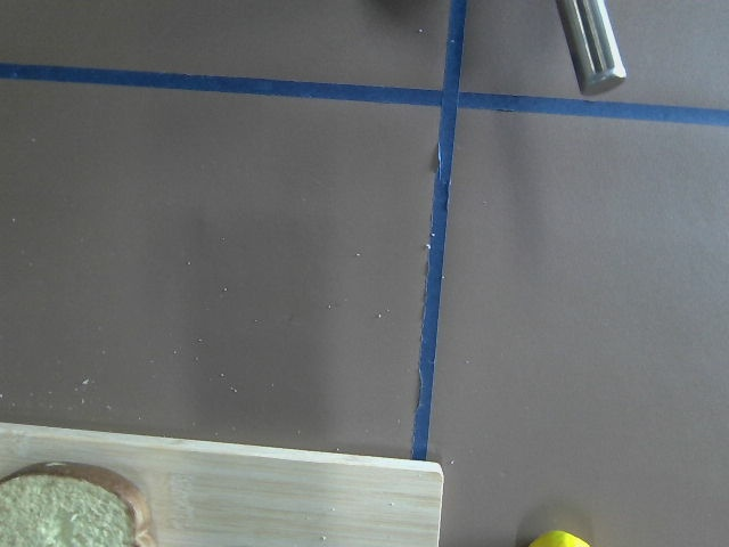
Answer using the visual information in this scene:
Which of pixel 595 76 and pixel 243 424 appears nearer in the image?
pixel 595 76

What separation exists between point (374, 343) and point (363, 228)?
0.254 ft

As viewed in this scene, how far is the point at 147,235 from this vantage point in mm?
355

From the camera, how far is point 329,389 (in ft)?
1.17

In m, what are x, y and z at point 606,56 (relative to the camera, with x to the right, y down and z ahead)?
(0.103, -0.093, 0.226)

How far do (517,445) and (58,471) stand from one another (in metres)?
0.30

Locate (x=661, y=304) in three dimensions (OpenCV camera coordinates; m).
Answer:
(0.193, 0.022, 0.345)

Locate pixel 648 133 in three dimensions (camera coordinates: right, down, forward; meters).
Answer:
(0.182, -0.089, 0.338)

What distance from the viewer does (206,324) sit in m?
0.36

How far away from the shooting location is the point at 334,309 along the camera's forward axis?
35.3 cm

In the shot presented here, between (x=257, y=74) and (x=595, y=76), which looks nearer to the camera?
(x=595, y=76)

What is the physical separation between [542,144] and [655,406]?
189 mm

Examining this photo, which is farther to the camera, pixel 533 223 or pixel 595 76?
pixel 533 223

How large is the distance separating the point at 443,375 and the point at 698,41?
0.27 meters

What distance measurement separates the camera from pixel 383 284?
1.150ft

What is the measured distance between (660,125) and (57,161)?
39.7 cm

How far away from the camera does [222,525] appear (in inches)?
13.78

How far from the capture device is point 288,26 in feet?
1.12

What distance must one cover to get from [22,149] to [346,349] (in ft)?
0.84

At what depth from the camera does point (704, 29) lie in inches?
13.09

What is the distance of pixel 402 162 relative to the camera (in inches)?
13.57
